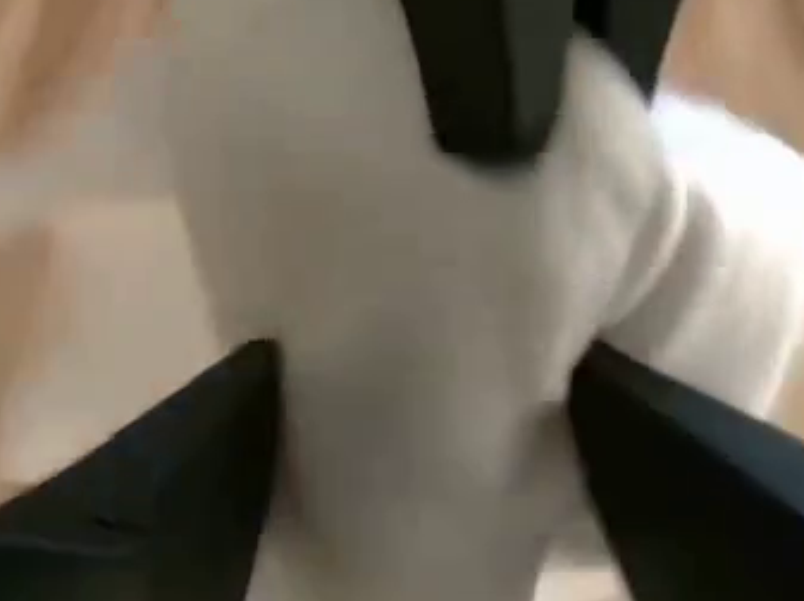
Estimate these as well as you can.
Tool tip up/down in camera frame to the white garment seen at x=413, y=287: up
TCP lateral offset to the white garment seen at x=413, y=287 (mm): left by 4
